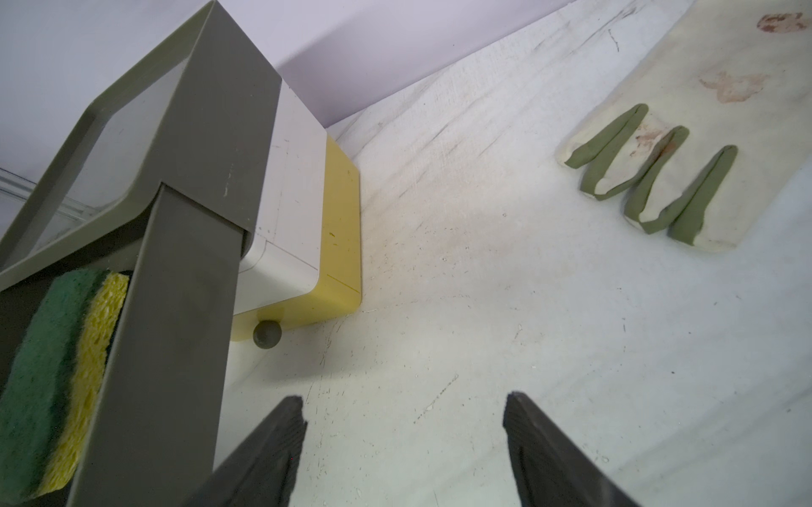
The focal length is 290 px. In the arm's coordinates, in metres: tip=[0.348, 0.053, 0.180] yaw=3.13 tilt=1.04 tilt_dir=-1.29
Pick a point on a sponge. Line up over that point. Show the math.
Sponge: at (74, 352)
Where the gripper would land: (493, 416)
Gap right in the picture ~ -0.207 m
Gap up in the picture ~ 0.027 m
Picture right, in the arm's axes = (cos(yaw), sin(yaw)) = (cos(3.13), sin(3.13)) = (-1.000, 0.012)
Picture up, in the arm's axes = (-sin(yaw), cos(yaw)) = (-0.012, -1.000)
Move = gap right * picture right + gap up * picture up = -0.207 * (-1.000, 0.012) + 0.027 * (-0.012, -1.000) = (0.207, -0.029) m
New position = tip + move = (0.348, 0.053) + (0.207, -0.029) = (0.555, 0.024) m
Distance to move = sqrt(0.207**2 + (-0.029)**2) = 0.209 m
Lined up to begin with (within 0.02 m)? 0.209 >= 0.02, so no
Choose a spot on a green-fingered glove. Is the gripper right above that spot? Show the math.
Green-fingered glove: at (700, 129)
Where the gripper would land: (493, 416)
Gap right in the picture ~ 0.197 m
Gap up in the picture ~ 0.193 m
Picture right, in the arm's axes = (cos(yaw), sin(yaw)) = (cos(3.13), sin(3.13)) = (-1.000, 0.012)
Picture up, in the arm's axes = (-sin(yaw), cos(yaw)) = (-0.012, -1.000)
Move = gap right * picture right + gap up * picture up = 0.197 * (-1.000, 0.012) + 0.193 * (-0.012, -1.000) = (-0.199, -0.191) m
New position = tip + move = (0.348, 0.053) + (-0.199, -0.191) = (0.149, -0.138) m
Distance to move = sqrt((-0.199)**2 + (-0.191)**2) = 0.276 m
Lined up (within 0.02 m)? 0.276 >= 0.02, so no
